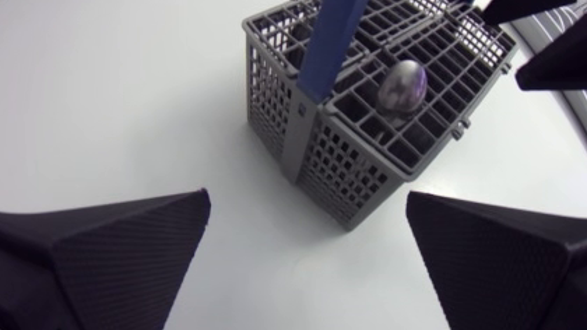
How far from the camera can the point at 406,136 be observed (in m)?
0.170

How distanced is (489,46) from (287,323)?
0.281 m

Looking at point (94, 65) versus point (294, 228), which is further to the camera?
point (94, 65)

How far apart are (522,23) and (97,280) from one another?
671 millimetres

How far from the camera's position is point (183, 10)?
365 mm

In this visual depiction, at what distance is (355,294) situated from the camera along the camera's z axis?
0.788ft

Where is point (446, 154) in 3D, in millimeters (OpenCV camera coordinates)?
(163, -7, 311)

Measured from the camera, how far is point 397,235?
0.873 feet

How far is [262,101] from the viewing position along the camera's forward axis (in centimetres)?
24.1

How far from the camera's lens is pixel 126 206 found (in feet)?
0.239

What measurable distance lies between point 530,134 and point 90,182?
0.518m

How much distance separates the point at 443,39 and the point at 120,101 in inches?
12.26

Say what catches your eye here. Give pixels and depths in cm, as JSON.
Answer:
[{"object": "spoon", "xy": [403, 87], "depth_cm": 15.6}, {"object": "grey cutlery basket", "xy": [280, 101], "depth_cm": 21.4}, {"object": "white table", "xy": [84, 73], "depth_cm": 30.2}]

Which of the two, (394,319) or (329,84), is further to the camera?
(394,319)

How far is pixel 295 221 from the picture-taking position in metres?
0.263

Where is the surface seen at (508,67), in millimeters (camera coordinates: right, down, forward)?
(181, -76, 214)

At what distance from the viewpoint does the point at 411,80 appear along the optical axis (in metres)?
0.153

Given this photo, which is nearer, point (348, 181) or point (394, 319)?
point (348, 181)
